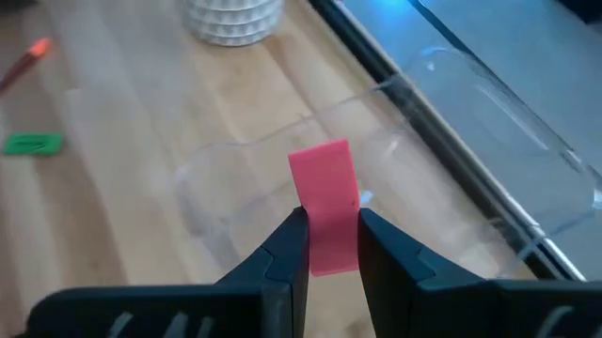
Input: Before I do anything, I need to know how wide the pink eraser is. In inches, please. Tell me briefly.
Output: To grasp the pink eraser, the gripper must open about 0.7 in.
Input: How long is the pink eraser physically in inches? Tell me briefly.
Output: The estimate for the length of the pink eraser is 1.8 in.
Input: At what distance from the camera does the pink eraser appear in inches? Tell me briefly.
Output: Measured from the camera, the pink eraser is 3.9 in away.
